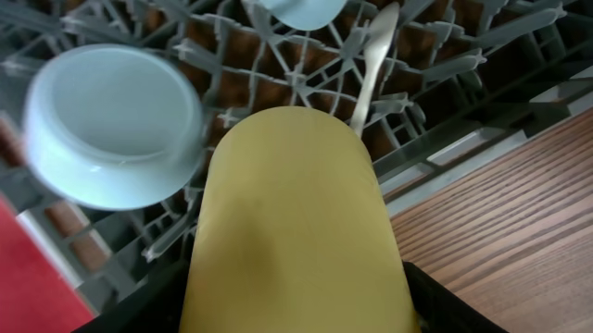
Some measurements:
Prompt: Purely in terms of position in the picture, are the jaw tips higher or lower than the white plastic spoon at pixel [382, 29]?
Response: lower

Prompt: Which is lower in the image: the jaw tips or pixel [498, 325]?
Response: pixel [498, 325]

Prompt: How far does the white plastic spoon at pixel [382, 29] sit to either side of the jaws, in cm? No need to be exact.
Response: right by 7 cm

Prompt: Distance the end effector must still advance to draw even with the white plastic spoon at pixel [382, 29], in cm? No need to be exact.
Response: 20 cm

